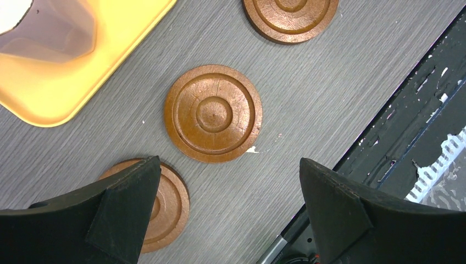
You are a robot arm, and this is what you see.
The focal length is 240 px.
Does the ray from the fingers go within 3 cm of the wooden coaster at x=212, y=103?

No.

Is the tool tip left of the orange-yellow tray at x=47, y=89?

No.

Estimate how much forward motion is left before the fingertips draw level with the orange-yellow tray. [centimeters]

11.1 cm.

